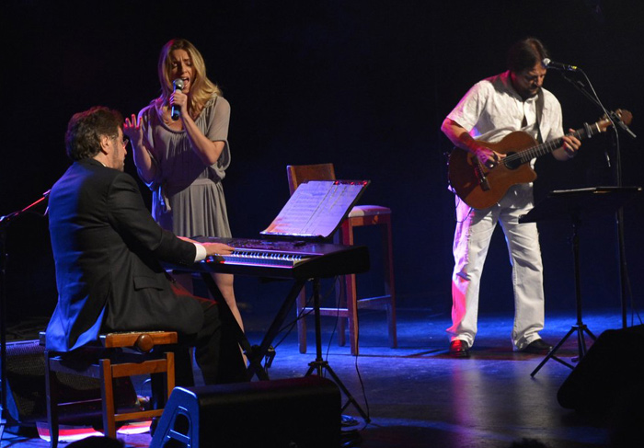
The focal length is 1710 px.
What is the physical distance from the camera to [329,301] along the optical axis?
15393 mm

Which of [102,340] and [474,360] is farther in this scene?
[474,360]

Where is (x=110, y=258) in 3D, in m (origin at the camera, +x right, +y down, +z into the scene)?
(-0.88, 0.15, 7.10)

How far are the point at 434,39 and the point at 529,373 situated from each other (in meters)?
5.55

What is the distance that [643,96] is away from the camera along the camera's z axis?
45.9 feet

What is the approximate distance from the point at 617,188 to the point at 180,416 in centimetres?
378

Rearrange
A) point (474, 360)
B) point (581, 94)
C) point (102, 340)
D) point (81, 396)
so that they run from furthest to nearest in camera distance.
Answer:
point (581, 94) → point (474, 360) → point (81, 396) → point (102, 340)

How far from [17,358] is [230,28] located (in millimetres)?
7301

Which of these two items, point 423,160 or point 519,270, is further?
point 423,160

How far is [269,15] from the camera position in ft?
50.6

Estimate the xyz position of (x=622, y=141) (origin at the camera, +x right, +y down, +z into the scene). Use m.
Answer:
(2.49, -0.69, 14.14)

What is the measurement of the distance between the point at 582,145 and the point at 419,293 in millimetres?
2480

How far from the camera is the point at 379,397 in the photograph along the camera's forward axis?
29.7 ft

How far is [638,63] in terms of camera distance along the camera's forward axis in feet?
45.9

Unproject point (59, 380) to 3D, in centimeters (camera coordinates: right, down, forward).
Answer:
(-130, 77, 843)

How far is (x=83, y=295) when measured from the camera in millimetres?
7095

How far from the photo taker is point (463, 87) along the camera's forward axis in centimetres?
1456

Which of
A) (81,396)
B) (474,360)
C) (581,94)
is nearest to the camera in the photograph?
(81,396)

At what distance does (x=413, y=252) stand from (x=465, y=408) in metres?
7.69

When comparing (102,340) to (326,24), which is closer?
(102,340)

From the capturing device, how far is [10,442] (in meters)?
8.12

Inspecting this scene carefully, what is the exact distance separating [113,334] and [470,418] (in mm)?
1953

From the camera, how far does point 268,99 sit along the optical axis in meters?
15.7
